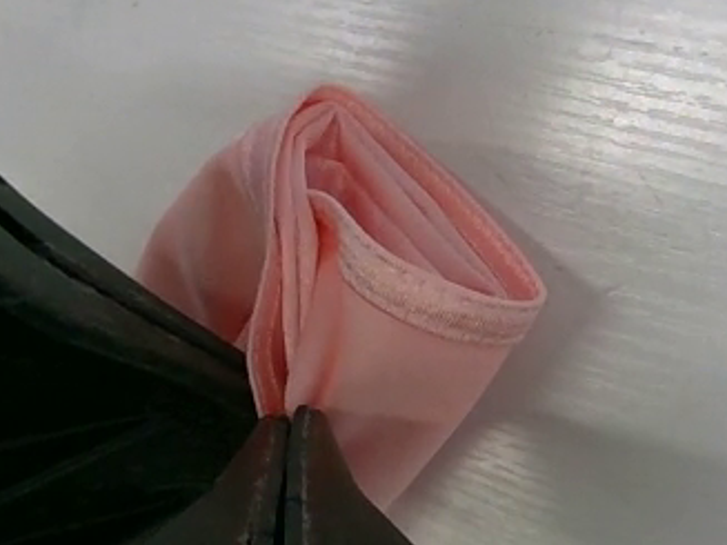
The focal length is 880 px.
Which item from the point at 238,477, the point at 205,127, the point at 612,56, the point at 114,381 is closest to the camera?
the point at 238,477

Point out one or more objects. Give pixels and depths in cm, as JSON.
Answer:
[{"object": "napkin", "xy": [387, 303], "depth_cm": 14.2}]

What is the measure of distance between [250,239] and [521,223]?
51 millimetres

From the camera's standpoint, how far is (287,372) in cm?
14.8

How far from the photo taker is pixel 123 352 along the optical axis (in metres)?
0.134

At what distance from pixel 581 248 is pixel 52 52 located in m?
0.141

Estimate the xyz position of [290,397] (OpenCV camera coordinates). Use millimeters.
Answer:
(-12, 21, 147)

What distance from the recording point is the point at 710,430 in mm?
153

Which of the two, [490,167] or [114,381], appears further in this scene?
[490,167]

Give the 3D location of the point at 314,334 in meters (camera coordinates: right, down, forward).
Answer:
(-0.008, 0.010, 0.145)

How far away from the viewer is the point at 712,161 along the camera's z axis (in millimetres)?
150

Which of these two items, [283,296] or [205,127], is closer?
[283,296]

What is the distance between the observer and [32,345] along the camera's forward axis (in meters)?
0.123

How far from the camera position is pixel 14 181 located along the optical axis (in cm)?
23.0

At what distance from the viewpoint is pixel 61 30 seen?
0.218 metres

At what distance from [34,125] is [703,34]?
0.524 ft

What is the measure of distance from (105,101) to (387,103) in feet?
0.250

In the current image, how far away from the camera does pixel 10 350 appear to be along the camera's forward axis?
12.2cm
